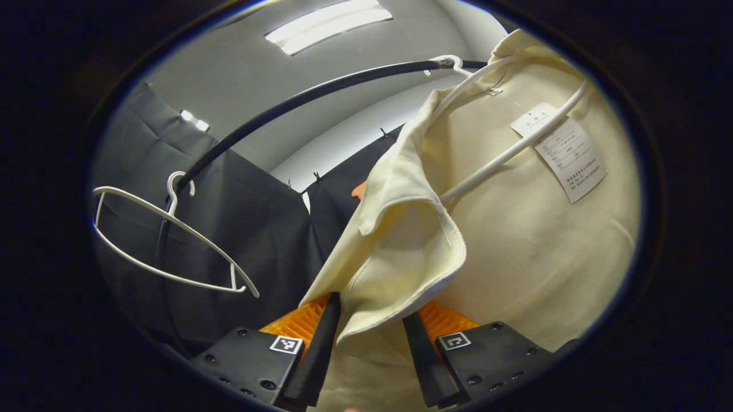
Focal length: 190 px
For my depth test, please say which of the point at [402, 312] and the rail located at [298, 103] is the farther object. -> The rail located at [298, 103] sits farther back.
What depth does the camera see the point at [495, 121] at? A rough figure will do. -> Roughly 13 cm from the viewpoint.
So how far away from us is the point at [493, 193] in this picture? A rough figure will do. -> 12 cm from the camera.
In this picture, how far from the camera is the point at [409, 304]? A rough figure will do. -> Estimated at 8 cm.
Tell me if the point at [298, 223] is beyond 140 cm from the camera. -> No.
